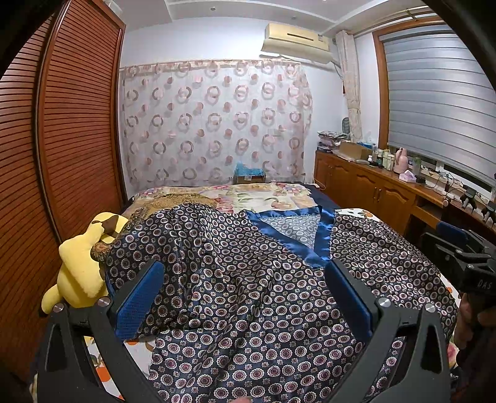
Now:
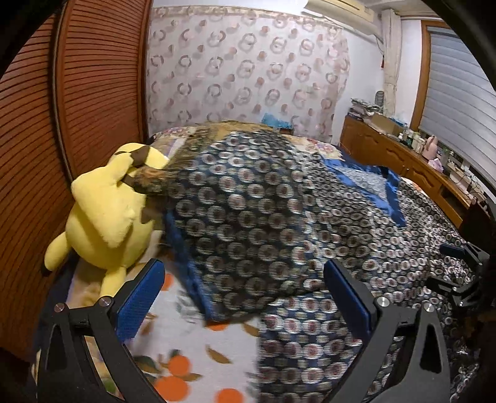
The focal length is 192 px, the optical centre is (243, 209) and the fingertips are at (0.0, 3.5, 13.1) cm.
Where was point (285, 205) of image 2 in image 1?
[171, 268]
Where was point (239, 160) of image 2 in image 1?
[147, 238]
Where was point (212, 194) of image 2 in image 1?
[128, 262]
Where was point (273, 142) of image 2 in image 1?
[185, 216]
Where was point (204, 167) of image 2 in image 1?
[125, 245]
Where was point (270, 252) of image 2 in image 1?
[159, 299]
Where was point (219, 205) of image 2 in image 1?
[132, 269]
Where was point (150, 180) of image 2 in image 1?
[98, 253]
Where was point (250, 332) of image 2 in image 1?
[148, 348]
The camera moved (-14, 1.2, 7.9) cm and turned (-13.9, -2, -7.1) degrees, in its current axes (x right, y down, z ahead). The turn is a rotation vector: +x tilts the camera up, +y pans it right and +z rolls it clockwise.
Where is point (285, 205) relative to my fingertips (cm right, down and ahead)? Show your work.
Match in image 1: (171, 268)
Lens distortion: too large to triangulate
Depth ≈ 18.5 cm
Right of the camera = (x - centre x) × depth / focal length = (285 - 243) × 18.5 / 192 = 4.0 cm
Down from the camera = (y - centre y) × depth / focal length = (205 - 209) × 18.5 / 192 = -0.4 cm
Offset = (right, down, depth) - fingertips = (4.0, -0.4, 18.5) - (0.0, 3.5, 13.1) = (4.0, -3.9, 5.4) cm
Is that point where the fingertips would close? no
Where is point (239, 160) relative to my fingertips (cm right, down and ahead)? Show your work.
Match in image 1: (147, 238)
Lens distortion: too large to triangulate
Depth ≈ 20.5 cm
Right of the camera = (x - centre x) × depth / focal length = (239 - 243) × 20.5 / 192 = -0.4 cm
Down from the camera = (y - centre y) × depth / focal length = (160 - 209) × 20.5 / 192 = -5.2 cm
Offset = (right, down, depth) - fingertips = (-0.4, -5.2, 20.5) - (0.0, 3.5, 13.1) = (-0.4, -8.7, 7.4) cm
Is that point where the fingertips would close? no
